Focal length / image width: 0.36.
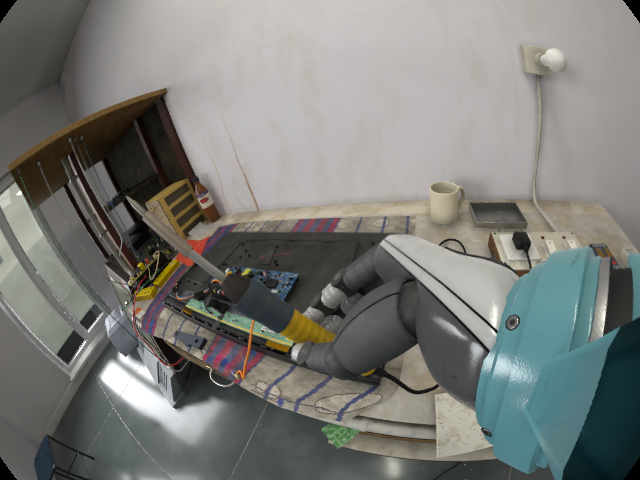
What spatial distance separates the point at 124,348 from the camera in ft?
4.51

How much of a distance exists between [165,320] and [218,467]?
35.49 inches

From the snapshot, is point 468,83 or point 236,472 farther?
point 236,472

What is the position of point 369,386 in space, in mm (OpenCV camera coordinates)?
(77, 228, 308)

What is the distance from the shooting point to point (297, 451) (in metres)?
0.74

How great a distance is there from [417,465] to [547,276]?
3.603ft

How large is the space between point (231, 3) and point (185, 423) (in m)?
1.96

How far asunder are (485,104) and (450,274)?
0.68 meters

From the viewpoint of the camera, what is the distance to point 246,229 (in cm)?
86.3

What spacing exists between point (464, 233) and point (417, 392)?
1.468 feet

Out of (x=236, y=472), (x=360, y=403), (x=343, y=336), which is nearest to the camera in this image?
(x=343, y=336)

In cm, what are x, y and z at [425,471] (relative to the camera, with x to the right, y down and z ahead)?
(42.1, 92.4, 52.7)

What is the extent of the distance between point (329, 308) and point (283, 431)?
1.10 metres

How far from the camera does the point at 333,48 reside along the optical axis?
49.6 cm

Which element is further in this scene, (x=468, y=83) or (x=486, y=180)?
(x=486, y=180)

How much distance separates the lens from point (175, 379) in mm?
1000

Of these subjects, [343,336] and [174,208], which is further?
[174,208]

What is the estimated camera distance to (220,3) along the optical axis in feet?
1.45

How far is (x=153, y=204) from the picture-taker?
86.9 centimetres

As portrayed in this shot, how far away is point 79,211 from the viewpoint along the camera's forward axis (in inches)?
40.09

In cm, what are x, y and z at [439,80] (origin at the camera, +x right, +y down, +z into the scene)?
(31.8, -42.4, 46.1)

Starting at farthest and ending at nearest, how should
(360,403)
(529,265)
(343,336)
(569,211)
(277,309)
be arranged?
(569,211) > (529,265) > (360,403) > (277,309) > (343,336)

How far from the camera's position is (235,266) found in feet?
1.89
